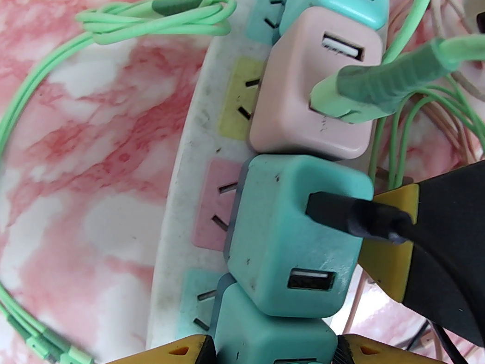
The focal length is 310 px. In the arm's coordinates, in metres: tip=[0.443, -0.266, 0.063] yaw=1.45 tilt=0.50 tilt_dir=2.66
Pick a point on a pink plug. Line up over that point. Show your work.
Pink plug: at (305, 95)
Spot straight below the gripper: (255, 338)
Error right in the image: about 0.009 m
Error up in the image: about 0.071 m
Image right, in the arm's axes = (cos(yaw), sin(yaw)) = (cos(1.45), sin(1.45)) = (0.121, 0.993)
Image up, in the arm's axes = (-sin(yaw), cos(yaw)) = (-0.993, 0.121)
Move = error right * image right + error up * image up = 0.009 * (0.121, 0.993) + 0.071 * (-0.993, 0.121) = (-0.069, 0.018) m
Goal = tip + move = (0.443, -0.266) + (-0.069, 0.018) = (0.374, -0.248) m
Length of the move = sqrt((-0.069)^2 + 0.018^2) = 0.071 m
Lined up before the move (within 0.02 m)? 0.071 >= 0.02, so no
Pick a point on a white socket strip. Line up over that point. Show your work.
White socket strip: at (180, 215)
Spot straight below the gripper: (255, 338)
Error right in the image: about -0.024 m
Error up in the image: about 0.038 m
Image right, in the arm's axes = (cos(yaw), sin(yaw)) = (cos(1.45), sin(1.45)) = (0.121, 0.993)
Image up, in the arm's axes = (-sin(yaw), cos(yaw)) = (-0.993, 0.121)
Move = error right * image right + error up * image up = -0.024 * (0.121, 0.993) + 0.038 * (-0.993, 0.121) = (-0.041, -0.019) m
Goal = tip + move = (0.443, -0.266) + (-0.041, -0.019) = (0.402, -0.285) m
Length of the move = sqrt((-0.041)^2 + (-0.019)^2) = 0.045 m
Lined up before the move (within 0.02 m)? 0.045 >= 0.02, so no
